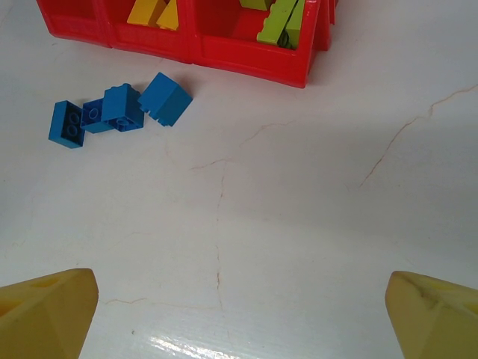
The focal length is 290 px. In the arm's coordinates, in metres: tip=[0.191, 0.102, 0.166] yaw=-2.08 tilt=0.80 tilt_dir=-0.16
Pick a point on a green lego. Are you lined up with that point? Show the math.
Green lego: at (293, 28)
Going straight down, the gripper lands at: (304, 271)
Error right in the image ≈ 0.006 m, after correcting for the viewing angle (in raw pixels, the point is left of the landing spot)
Error up in the image ≈ 0.205 m
Image right, in the arm's axes = (cos(yaw), sin(yaw)) = (cos(-2.08), sin(-2.08)) = (-0.487, -0.873)
Image up, in the arm's axes = (-sin(yaw), cos(yaw)) = (0.873, -0.487)
Move = error right × image right + error up × image up = 0.006 × (-0.487, -0.873) + 0.205 × (0.873, -0.487) = (0.176, -0.105) m
Goal = tip + move = (0.191, 0.102) + (0.176, -0.105) = (0.367, -0.003) m
Distance to move = √(0.176² + (-0.105)²) = 0.205 m
Lined up (within 0.02 m)? 0.205 ≥ 0.02, so no
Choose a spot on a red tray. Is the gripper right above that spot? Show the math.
Red tray: at (214, 37)
Going straight down, the gripper lands at: (304, 271)
Error right in the image ≈ -0.064 m
Error up in the image ≈ 0.206 m
Image right, in the arm's axes = (cos(yaw), sin(yaw)) = (cos(-2.08), sin(-2.08)) = (-0.487, -0.873)
Image up, in the arm's axes = (-sin(yaw), cos(yaw)) = (0.873, -0.487)
Move = error right × image right + error up × image up = -0.064 × (-0.487, -0.873) + 0.206 × (0.873, -0.487) = (0.211, -0.044) m
Goal = tip + move = (0.191, 0.102) + (0.211, -0.044) = (0.402, 0.058) m
Distance to move = √(0.211² + (-0.044)²) = 0.216 m
Lined up (within 0.02 m)? 0.216 ≥ 0.02, so no
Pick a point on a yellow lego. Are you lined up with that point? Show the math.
Yellow lego: at (145, 14)
Going straight down, the gripper lands at: (304, 271)
Error right in the image ≈ -0.156 m
Error up in the image ≈ 0.273 m
Image right, in the arm's axes = (cos(yaw), sin(yaw)) = (cos(-2.08), sin(-2.08)) = (-0.487, -0.873)
Image up, in the arm's axes = (-sin(yaw), cos(yaw)) = (0.873, -0.487)
Move = error right × image right + error up × image up = -0.156 × (-0.487, -0.873) + 0.273 × (0.873, -0.487) = (0.314, 0.003) m
Goal = tip + move = (0.191, 0.102) + (0.314, 0.003) = (0.505, 0.105) m
Distance to move = √(0.314² + 0.003²) = 0.314 m
Lined up (within 0.02 m)? 0.314 ≥ 0.02, so no
